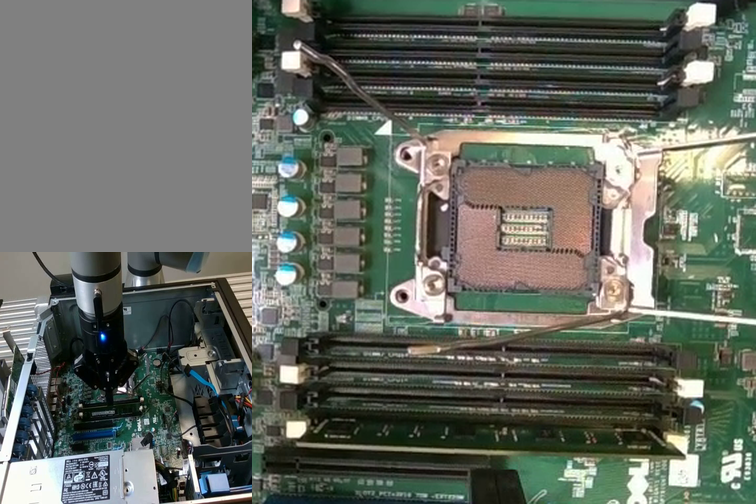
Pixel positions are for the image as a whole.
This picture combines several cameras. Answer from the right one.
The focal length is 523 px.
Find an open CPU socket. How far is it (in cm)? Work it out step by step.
Position in the image: (524, 226)
Edge pixels: (418, 226), (643, 231)
Size in the image = √((643 − 418)² + (231 − 226)²) = 225 px
True size ≈ 8.6 cm
Distance from the camera = focal length × true size / size in the image = 523 × 8.6 / 225 = 20.0 cm
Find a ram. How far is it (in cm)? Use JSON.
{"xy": [481, 435], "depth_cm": 19.3}
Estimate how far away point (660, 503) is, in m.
0.211
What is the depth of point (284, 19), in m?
0.208
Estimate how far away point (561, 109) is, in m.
0.201
